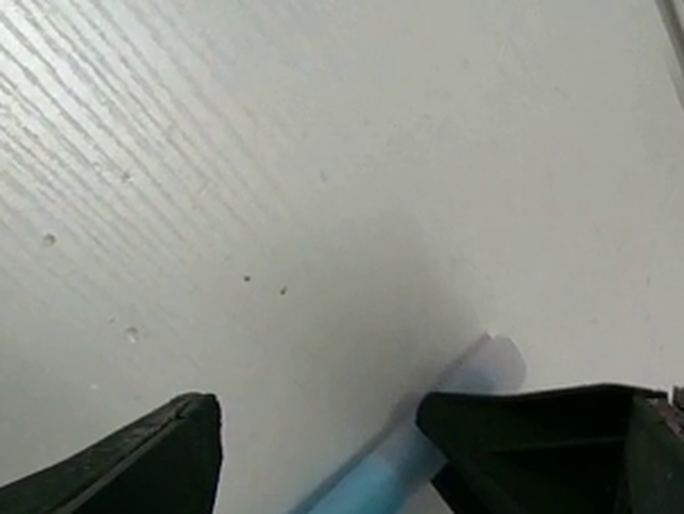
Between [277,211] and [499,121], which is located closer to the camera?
[277,211]

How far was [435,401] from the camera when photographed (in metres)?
0.307

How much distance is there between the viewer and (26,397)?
235 mm

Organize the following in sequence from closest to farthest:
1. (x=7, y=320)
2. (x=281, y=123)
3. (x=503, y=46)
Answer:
(x=7, y=320) → (x=281, y=123) → (x=503, y=46)

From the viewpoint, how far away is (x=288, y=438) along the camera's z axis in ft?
0.952

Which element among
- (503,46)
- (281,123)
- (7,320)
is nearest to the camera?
(7,320)

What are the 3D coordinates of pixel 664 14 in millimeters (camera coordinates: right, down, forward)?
(142, -106, 382)

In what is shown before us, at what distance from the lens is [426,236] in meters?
0.314

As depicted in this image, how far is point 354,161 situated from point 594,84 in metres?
0.128

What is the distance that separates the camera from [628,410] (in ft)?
0.919

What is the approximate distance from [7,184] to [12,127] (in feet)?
0.044

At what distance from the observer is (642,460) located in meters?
0.129

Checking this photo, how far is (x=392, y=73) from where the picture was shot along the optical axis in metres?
0.294

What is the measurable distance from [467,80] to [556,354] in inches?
5.05

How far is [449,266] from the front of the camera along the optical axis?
324mm

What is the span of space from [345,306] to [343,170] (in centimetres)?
4.5

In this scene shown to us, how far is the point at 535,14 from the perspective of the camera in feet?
1.086

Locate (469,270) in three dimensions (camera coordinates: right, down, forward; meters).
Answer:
(0.048, 0.005, 0.330)

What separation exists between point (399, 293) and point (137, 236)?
9.9cm

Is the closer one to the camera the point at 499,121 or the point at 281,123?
the point at 281,123

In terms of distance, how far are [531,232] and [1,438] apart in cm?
20.6

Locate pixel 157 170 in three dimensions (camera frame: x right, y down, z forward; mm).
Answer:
(-48, -23, 248)

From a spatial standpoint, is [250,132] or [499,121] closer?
[250,132]
